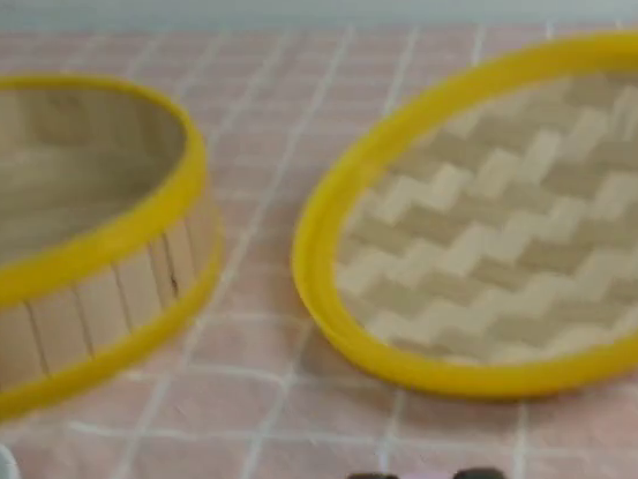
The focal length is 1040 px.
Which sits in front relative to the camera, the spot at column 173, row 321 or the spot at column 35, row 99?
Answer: the spot at column 173, row 321
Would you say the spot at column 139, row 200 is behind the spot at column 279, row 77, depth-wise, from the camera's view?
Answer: no
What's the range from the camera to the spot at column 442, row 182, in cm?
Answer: 51.4 cm
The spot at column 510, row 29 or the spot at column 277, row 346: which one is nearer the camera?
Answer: the spot at column 277, row 346
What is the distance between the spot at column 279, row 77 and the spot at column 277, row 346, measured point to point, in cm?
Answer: 30.8 cm
